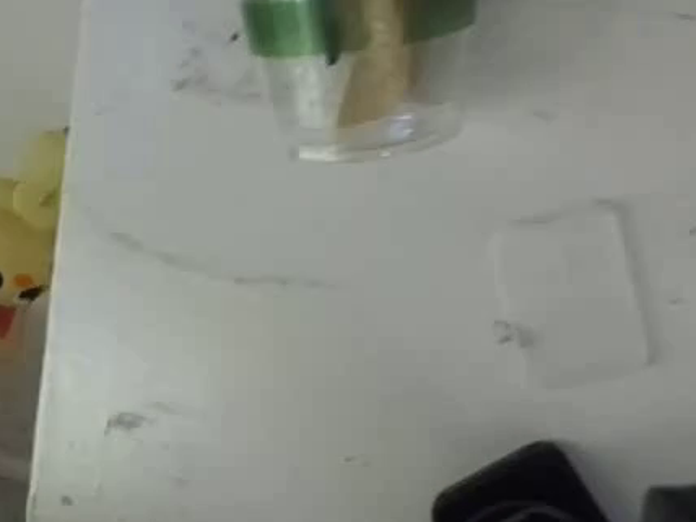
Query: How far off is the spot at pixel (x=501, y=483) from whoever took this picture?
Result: Looks like 37.9 centimetres.
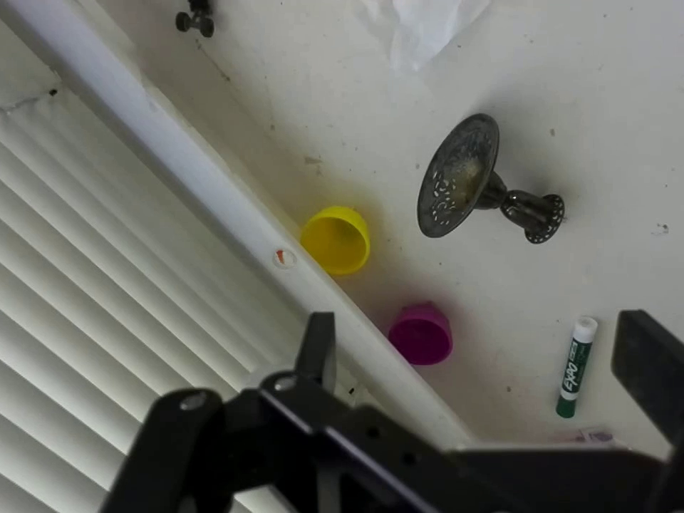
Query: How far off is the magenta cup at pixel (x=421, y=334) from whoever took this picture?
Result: Looks like 50.4 centimetres.
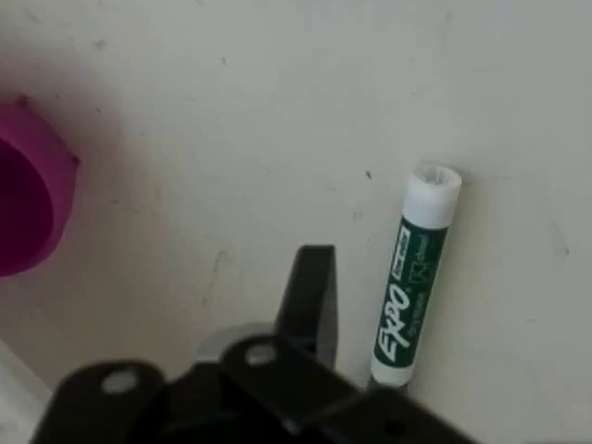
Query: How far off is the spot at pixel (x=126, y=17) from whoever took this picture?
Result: Looks like 26.2 centimetres.
